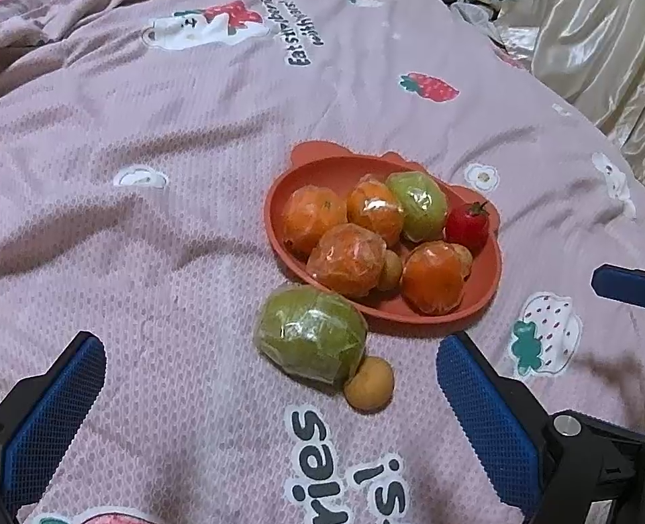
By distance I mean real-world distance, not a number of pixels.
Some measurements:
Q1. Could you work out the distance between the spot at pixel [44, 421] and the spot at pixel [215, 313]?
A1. 143 mm

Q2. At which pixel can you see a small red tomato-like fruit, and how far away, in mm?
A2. [469, 227], 257 mm

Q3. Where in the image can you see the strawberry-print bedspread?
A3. [135, 267]

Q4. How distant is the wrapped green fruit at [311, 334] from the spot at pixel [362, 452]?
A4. 65 mm

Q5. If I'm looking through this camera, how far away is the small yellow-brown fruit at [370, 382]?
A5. 194 mm

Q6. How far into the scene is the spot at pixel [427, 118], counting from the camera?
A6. 365 mm

